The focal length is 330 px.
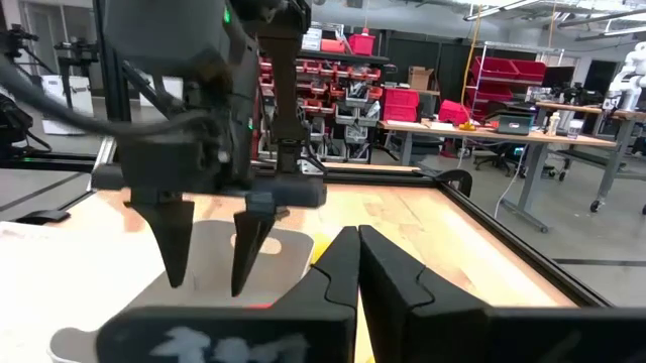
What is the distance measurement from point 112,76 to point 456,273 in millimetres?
715

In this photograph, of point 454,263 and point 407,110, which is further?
point 407,110

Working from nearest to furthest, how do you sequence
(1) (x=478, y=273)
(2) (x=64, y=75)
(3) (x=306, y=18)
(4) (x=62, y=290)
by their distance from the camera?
(4) (x=62, y=290), (1) (x=478, y=273), (3) (x=306, y=18), (2) (x=64, y=75)

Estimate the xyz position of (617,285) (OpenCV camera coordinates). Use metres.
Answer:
(1.817, 0.632, 2.013)

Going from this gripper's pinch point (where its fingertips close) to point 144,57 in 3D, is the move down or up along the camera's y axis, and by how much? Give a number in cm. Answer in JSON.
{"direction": "up", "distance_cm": 8.3}

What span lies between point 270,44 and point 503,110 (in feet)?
8.388

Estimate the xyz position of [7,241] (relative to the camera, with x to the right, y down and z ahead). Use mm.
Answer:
(-388, 71, 399)

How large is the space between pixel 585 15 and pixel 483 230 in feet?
18.863

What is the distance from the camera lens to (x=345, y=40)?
95.85 inches

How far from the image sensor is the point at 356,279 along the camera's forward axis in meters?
0.068

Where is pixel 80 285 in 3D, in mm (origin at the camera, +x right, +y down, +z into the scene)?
(-255, 107, 339)

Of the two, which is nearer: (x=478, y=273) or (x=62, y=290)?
(x=62, y=290)

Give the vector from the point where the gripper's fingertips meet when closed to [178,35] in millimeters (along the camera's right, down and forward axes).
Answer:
(-85, -94, 57)

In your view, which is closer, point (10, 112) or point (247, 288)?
point (247, 288)

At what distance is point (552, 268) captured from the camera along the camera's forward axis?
44.4 centimetres

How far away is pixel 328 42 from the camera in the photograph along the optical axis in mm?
2432

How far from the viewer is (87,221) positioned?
0.495 m

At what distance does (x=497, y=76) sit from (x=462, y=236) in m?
3.956

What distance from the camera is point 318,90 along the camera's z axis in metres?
2.393

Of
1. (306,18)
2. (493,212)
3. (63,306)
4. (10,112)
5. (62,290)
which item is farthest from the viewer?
(493,212)

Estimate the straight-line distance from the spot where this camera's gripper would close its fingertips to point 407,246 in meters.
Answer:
0.421

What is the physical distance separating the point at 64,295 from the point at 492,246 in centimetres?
56.7

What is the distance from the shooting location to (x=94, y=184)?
25.2 centimetres

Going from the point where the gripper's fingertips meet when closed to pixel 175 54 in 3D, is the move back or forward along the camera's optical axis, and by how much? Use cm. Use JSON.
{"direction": "forward", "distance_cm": 5.9}

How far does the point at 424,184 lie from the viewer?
788 mm

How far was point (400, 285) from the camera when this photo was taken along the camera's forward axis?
0.213 ft

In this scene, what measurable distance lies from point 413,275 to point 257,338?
0.141 feet
